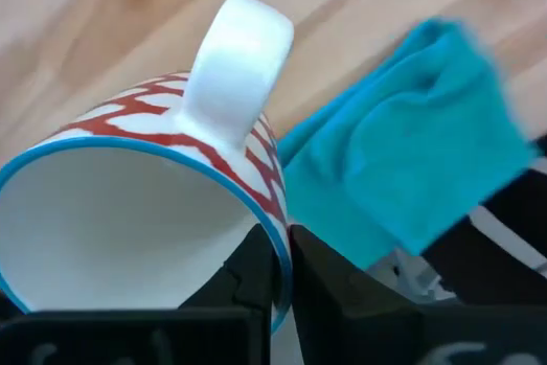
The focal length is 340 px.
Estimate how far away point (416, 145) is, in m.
0.246
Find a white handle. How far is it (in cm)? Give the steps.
Pixel: (245, 49)
Endpoints: (196, 54), (271, 89)
Size in pixels = √((271 - 196)² + (89 - 54)²) = 83 px
Physical size ≈ 2.0 cm
Distance = focal length · physical size / size in pixels = 340 · 2.0 / 83 = 8.2 cm
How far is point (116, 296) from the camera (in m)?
0.117
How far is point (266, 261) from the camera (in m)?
0.077
